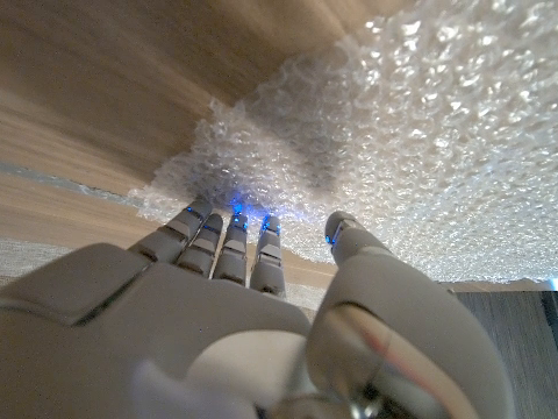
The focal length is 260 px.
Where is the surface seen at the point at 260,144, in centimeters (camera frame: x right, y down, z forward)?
(-0.7, -2.2, 9.8)

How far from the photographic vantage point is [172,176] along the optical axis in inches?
4.52

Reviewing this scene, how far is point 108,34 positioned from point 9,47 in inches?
1.05

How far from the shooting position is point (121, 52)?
0.064 m

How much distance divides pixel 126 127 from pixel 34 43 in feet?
0.097

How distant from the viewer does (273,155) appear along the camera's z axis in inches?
4.04

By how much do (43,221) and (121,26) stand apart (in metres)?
0.163

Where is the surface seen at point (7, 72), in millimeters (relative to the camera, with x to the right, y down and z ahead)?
(-75, -35, 67)

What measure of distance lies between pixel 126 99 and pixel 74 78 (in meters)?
0.013

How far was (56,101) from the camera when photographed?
7.6cm

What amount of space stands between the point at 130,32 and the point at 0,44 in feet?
0.111

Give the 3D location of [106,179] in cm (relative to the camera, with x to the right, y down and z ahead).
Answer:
(-8.1, -1.3, 11.7)

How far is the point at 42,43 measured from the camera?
61 millimetres

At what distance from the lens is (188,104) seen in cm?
8.0

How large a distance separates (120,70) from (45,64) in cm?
1.9

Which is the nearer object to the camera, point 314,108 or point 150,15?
point 150,15

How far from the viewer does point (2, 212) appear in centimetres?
14.6

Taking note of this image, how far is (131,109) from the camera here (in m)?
0.081

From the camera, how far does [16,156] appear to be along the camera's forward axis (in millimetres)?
99
